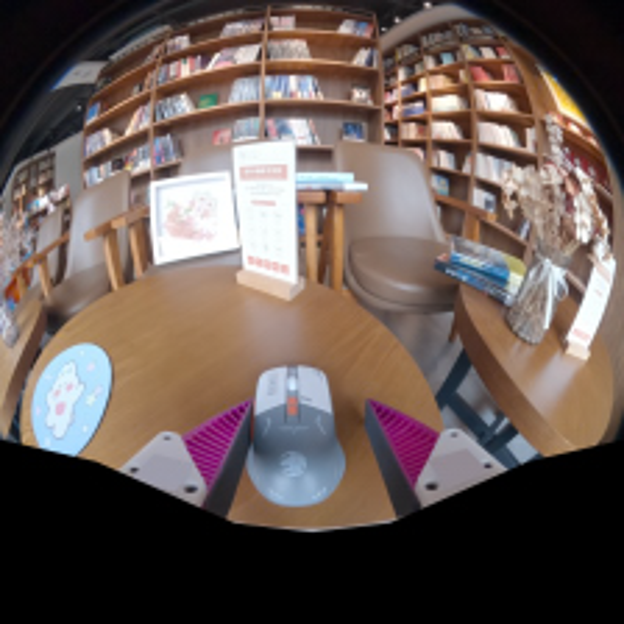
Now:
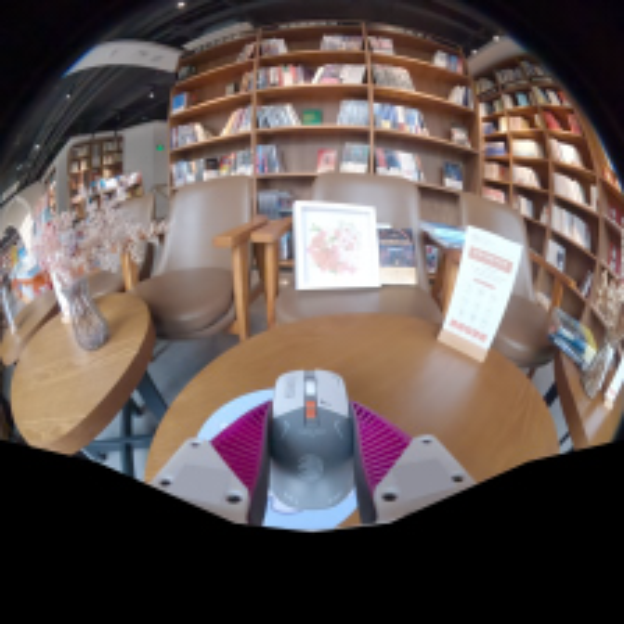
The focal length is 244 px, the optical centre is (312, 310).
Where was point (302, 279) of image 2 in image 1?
[157, 255]
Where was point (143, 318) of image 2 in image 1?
[35, 315]
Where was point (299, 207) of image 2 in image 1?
[153, 187]
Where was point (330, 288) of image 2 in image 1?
[186, 258]
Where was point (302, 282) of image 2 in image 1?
[158, 257]
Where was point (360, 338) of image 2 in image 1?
[157, 293]
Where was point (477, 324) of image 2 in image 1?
[273, 254]
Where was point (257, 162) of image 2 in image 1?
[154, 154]
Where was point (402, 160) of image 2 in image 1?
[294, 126]
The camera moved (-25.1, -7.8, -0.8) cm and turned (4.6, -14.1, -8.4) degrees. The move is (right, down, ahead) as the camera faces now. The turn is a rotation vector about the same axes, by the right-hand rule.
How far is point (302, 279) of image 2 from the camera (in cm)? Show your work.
In image 1: (157, 255)
Lens distortion: too large to triangulate
Depth ≈ 76.1 cm
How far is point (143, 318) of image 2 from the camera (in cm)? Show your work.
In image 1: (35, 315)
Lens distortion: too large to triangulate
Depth ≈ 45.3 cm
